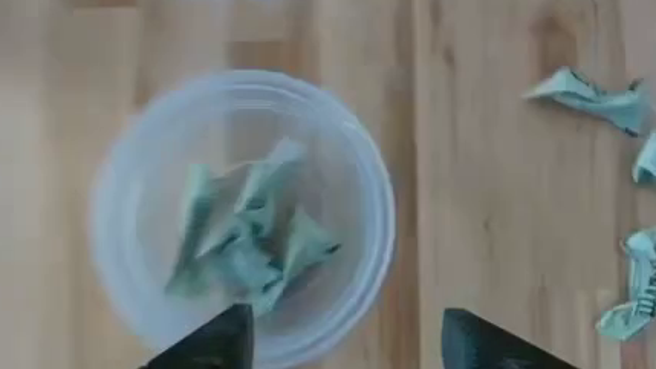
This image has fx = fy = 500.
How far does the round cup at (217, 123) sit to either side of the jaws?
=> left 5.4 cm
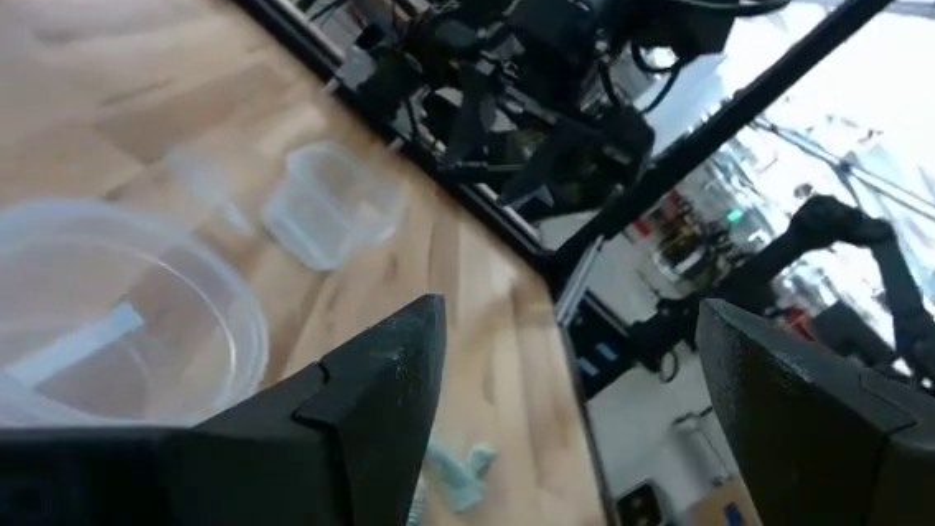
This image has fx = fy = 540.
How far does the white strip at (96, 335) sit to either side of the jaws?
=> left 20.5 cm
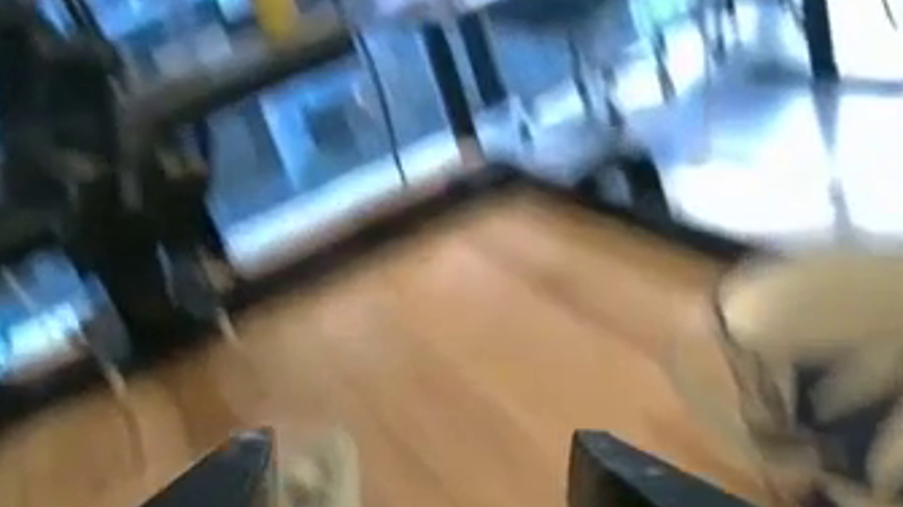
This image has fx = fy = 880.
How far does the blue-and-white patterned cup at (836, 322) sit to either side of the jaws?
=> right 17.3 cm
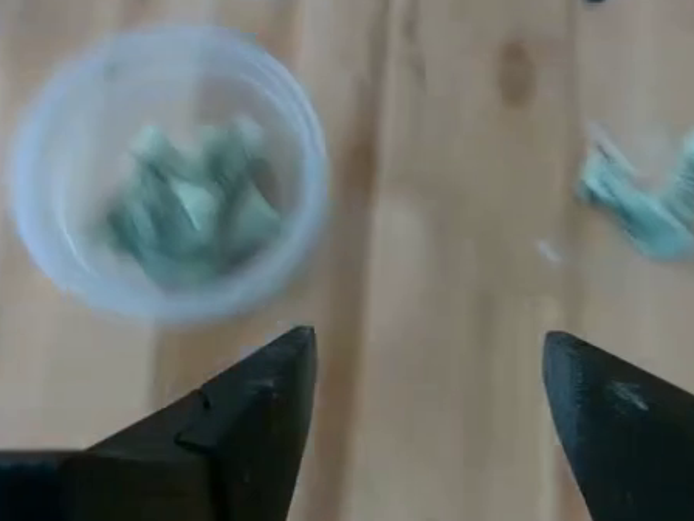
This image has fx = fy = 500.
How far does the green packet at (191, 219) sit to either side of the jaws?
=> left 9.3 cm
